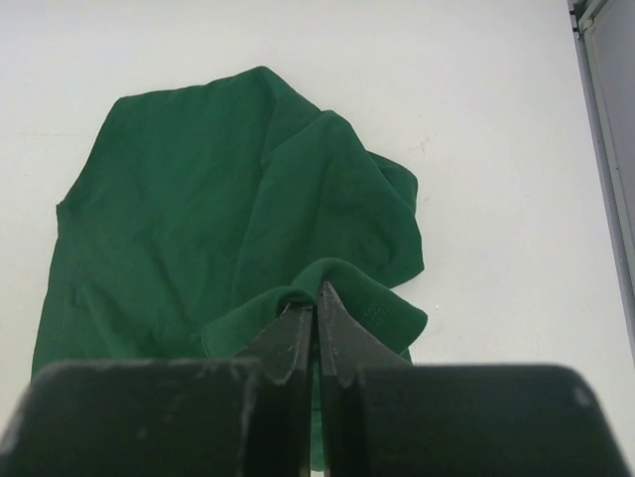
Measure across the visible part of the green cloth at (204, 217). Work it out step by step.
Physical size ≈ 39.2 cm
Edge pixels: (59, 225), (414, 206)
Size in pixels = √((414 - 59)² + (225 - 206)²) = 356 px
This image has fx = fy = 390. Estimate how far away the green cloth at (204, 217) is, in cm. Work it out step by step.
Depth = focal length · physical size / size in pixels = 390 · 39.2 / 356 = 42.9 cm
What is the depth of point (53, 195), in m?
0.445
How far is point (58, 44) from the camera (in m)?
0.520
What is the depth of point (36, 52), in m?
0.517
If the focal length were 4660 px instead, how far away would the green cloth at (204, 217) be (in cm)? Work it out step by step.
Depth = focal length · physical size / size in pixels = 4660 · 39.2 / 356 = 513.1 cm
